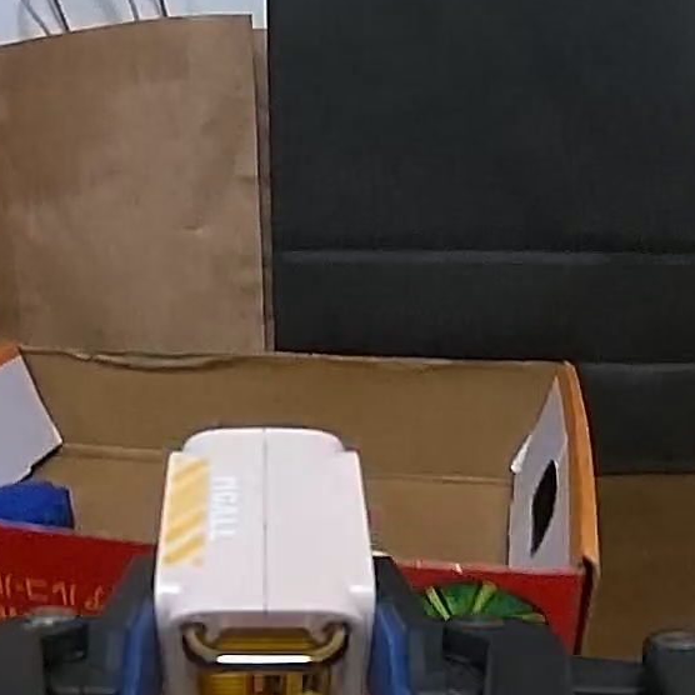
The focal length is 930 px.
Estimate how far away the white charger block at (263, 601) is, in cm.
12.7
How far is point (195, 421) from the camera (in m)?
0.551
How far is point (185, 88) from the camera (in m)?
0.560
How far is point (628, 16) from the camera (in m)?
0.454
